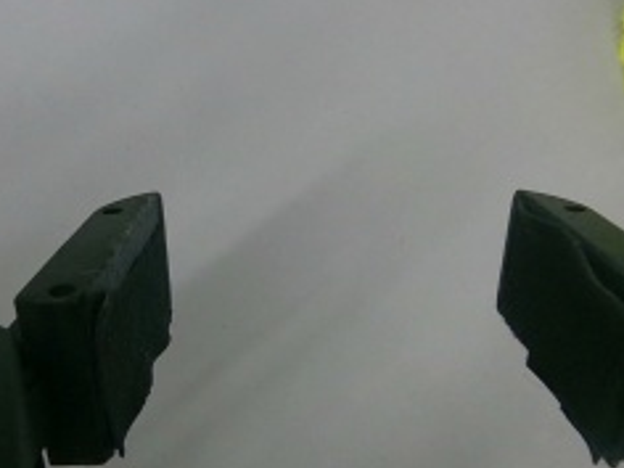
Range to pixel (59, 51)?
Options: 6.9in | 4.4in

6.9in

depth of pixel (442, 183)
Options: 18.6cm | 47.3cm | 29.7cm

18.6cm

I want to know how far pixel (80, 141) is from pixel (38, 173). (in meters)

0.015m

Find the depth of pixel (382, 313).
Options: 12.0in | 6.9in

6.9in

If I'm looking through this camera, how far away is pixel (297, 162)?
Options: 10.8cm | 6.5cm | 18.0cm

18.0cm

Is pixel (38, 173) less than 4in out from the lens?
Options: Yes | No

No

